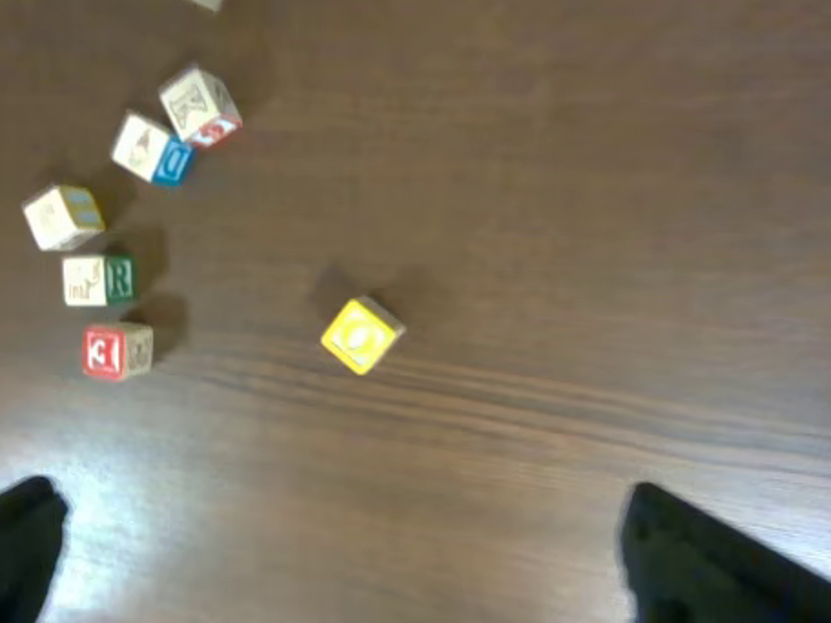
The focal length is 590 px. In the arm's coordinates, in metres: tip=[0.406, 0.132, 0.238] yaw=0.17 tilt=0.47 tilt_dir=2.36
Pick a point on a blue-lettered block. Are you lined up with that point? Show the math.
Blue-lettered block: pixel (152, 152)
Spot straight below the gripper: (464, 335)
Error right in the picture ≈ -0.176 m
Error up in the picture ≈ 0.103 m
Picture right, in the arm's axes = (cos(yaw), sin(yaw)) = (cos(0.17), sin(0.17)) = (0.986, 0.169)
Picture up, in the arm's axes = (-sin(yaw), cos(yaw)) = (-0.169, 0.986)
Move = error right × picture right + error up × picture up = -0.176 × (0.986, 0.169) + 0.103 × (-0.169, 0.986) = (-0.191, 0.072) m
New position = tip + move = (0.406, 0.132) + (-0.191, 0.072) = (0.215, 0.204) m
Distance to move = √((-0.191)² + 0.072²) = 0.204 m
Lined up (within 0.02 m)? 0.204 ≥ 0.02, so no
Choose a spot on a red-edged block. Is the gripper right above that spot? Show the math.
Red-edged block: pixel (115, 343)
Spot straight below the gripper: (464, 335)
Error right in the picture ≈ -0.205 m
Error up in the picture ≈ -0.011 m
Picture right, in the arm's axes = (cos(yaw), sin(yaw)) = (cos(0.17), sin(0.17)) = (0.986, 0.169)
Picture up, in the arm's axes = (-sin(yaw), cos(yaw)) = (-0.169, 0.986)
Move = error right × picture right + error up × picture up = -0.205 × (0.986, 0.169) + (-0.011) × (-0.169, 0.986) = (-0.200, -0.045) m
New position = tip + move = (0.406, 0.132) + (-0.200, -0.045) = (0.206, 0.087) m
Distance to move = √((-0.200)² + (-0.045)²) = 0.205 m
Lined up (within 0.02 m)? 0.205 ≥ 0.02, so no
